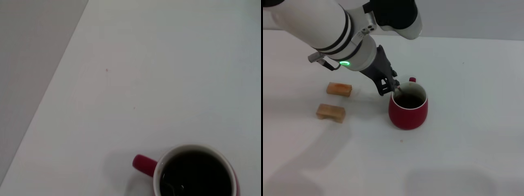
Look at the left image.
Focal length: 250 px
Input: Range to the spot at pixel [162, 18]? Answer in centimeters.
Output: Depth: 45.9 cm.
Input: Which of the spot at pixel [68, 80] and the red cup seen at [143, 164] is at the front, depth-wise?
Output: That's the red cup seen at [143, 164].
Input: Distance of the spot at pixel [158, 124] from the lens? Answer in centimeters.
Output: Roughly 37.4 cm.
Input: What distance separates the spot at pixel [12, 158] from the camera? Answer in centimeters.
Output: The depth is 42.7 cm.
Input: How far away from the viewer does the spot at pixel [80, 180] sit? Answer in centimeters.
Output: Its depth is about 37.5 cm.
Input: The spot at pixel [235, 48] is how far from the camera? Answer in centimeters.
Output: About 38.8 cm from the camera.
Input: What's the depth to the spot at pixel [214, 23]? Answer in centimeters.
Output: Looks like 42.0 cm.
